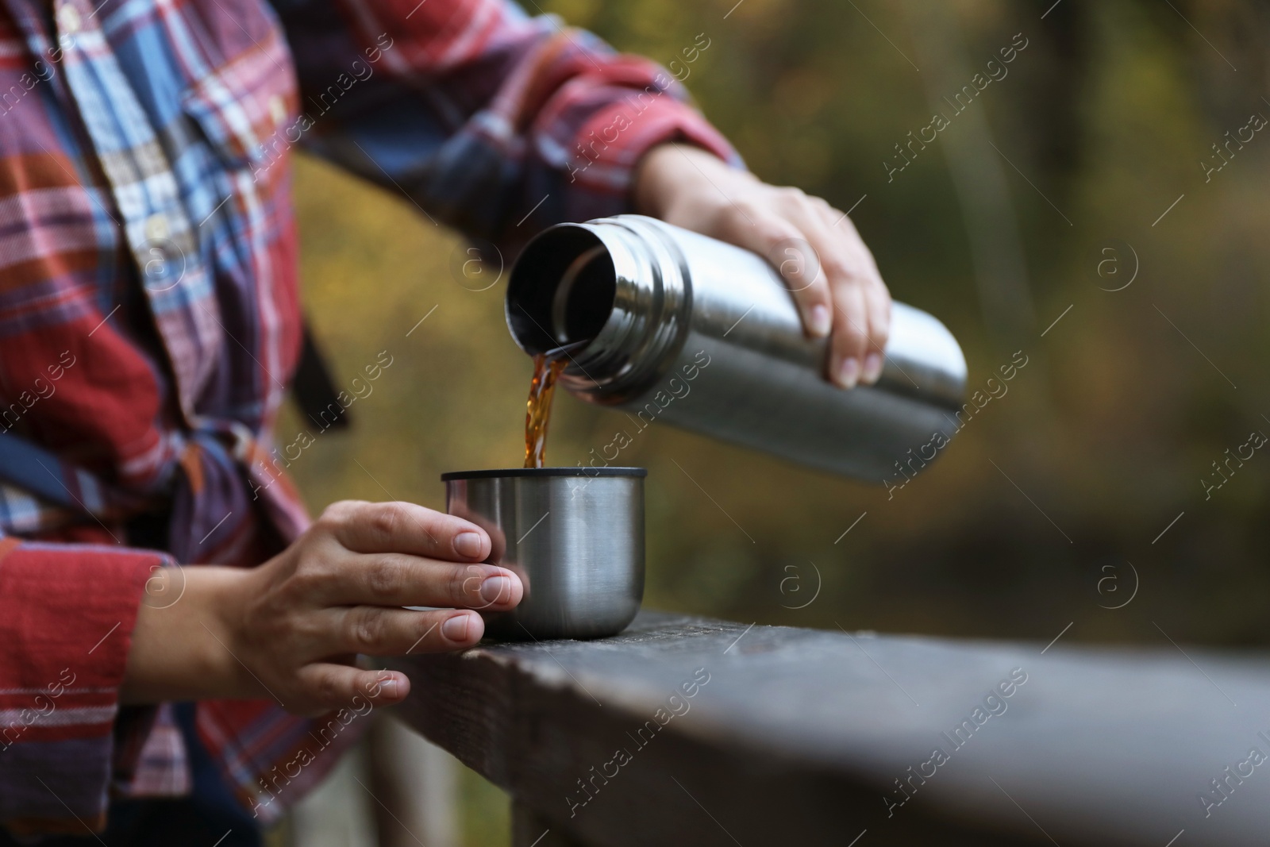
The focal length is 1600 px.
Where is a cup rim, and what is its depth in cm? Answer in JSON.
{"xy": [548, 472], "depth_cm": 52.3}
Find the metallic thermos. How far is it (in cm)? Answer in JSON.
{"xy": [728, 348], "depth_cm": 61.2}
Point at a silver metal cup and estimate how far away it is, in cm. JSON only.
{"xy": [560, 544], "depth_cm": 52.8}
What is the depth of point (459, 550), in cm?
51.6
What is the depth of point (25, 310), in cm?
63.7
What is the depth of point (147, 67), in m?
0.70
